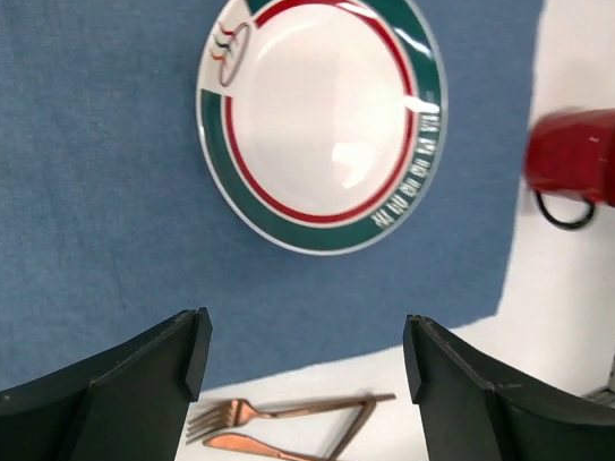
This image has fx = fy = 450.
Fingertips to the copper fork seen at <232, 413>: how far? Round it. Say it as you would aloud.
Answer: Twenty-five centimetres.
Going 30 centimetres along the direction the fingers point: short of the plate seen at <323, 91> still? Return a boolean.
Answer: False
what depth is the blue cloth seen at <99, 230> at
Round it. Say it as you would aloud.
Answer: Twenty-eight centimetres.
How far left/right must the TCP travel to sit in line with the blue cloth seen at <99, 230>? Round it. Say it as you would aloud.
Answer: Thirteen centimetres left.
